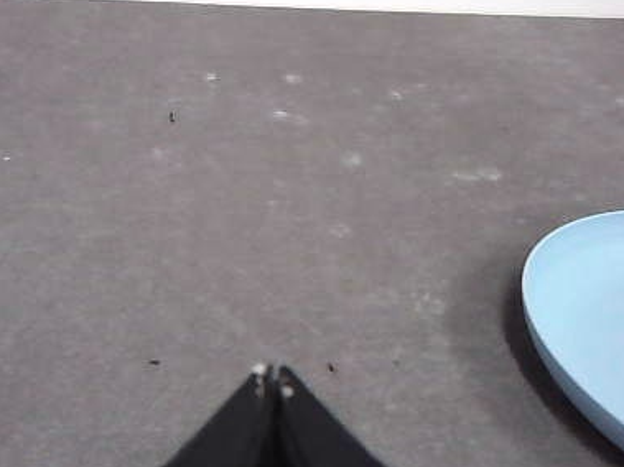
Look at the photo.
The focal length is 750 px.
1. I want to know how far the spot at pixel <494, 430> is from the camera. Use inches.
That's 11.5 in.
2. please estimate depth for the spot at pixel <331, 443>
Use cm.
Maybe 10.0 cm.
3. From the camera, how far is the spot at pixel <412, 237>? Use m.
0.409 m or so.
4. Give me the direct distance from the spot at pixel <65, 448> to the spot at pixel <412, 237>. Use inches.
It's about 8.6 in.
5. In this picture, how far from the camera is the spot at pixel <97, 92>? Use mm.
About 535 mm from the camera.
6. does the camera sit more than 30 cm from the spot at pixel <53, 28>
Yep
